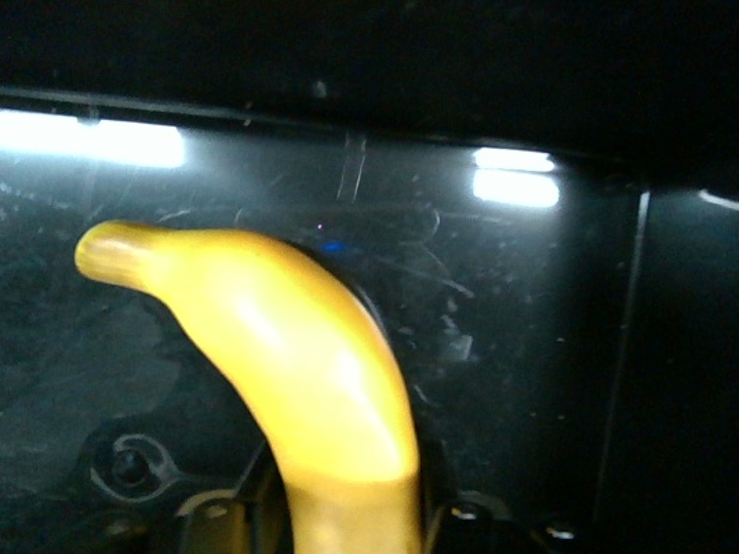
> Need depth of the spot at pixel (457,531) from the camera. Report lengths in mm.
109 mm
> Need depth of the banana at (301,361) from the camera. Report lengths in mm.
120 mm
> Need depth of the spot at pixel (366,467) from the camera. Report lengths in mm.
121 mm
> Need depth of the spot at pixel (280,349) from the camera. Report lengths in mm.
121 mm
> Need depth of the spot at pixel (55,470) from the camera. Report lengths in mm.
165 mm
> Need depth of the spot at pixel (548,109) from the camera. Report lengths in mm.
121 mm
